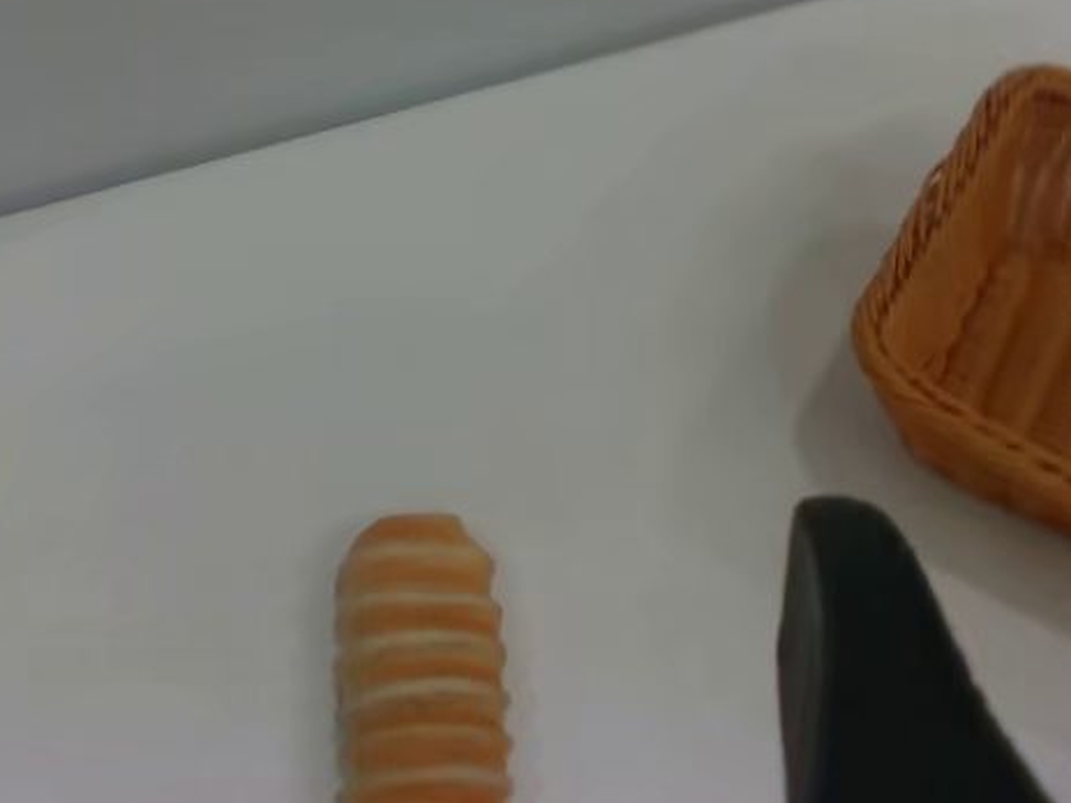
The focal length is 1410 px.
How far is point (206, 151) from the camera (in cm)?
76.4
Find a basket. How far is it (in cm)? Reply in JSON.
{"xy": [1060, 354], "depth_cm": 62.9}
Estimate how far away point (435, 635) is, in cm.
52.3
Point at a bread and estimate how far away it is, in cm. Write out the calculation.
Location: (421, 677)
Edge pixels: (333, 667), (506, 662)
Span in pixels = √((506 − 333)² + (667 − 662)²) = 173 px
Actual span ≈ 6.5 cm
Distance from the camera = focal length × actual span / span in pixels = 1410 × 6.5 / 173 = 53.0 cm
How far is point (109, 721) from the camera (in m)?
0.549
